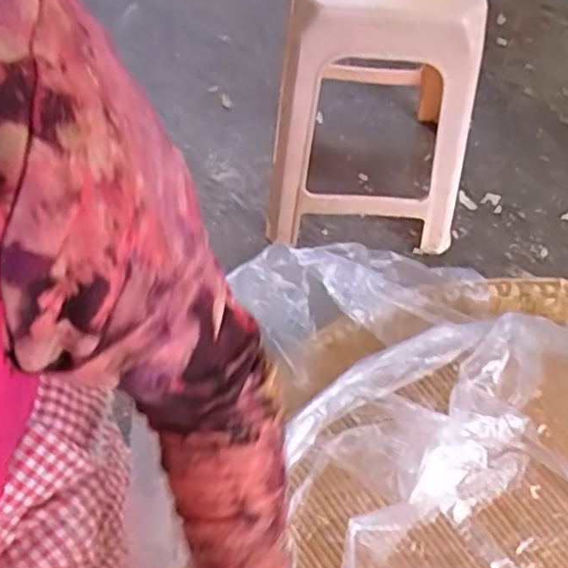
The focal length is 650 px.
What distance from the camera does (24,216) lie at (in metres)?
0.21

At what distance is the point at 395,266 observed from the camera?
0.69 metres

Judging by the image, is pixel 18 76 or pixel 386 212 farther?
pixel 386 212

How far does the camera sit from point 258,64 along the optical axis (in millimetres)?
1563

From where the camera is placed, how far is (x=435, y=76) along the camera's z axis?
1.31m

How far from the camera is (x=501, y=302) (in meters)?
0.70

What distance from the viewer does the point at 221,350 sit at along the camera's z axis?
36.9 centimetres

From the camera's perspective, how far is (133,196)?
0.24 meters

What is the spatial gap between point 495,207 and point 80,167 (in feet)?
3.96

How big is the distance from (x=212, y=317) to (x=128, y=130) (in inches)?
5.17

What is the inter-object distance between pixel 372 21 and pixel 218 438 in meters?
0.70

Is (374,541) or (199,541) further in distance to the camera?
(374,541)

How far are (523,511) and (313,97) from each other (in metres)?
0.72

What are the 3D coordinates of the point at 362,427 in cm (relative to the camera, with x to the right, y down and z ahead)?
(7.4, 13.4, 59.3)

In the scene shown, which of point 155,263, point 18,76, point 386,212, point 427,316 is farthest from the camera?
point 386,212

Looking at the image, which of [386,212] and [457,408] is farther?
[386,212]

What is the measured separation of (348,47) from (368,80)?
17.80 inches

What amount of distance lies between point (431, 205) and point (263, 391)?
0.83m

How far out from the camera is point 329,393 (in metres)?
0.58

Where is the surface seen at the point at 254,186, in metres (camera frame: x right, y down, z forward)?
(-0.058, -0.193, 1.355)

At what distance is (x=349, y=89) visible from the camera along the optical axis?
1.47 meters

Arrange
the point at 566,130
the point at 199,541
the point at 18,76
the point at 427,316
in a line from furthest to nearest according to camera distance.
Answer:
the point at 566,130, the point at 427,316, the point at 199,541, the point at 18,76

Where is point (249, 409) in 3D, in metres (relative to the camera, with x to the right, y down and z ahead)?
(-0.021, 0.080, 0.406)
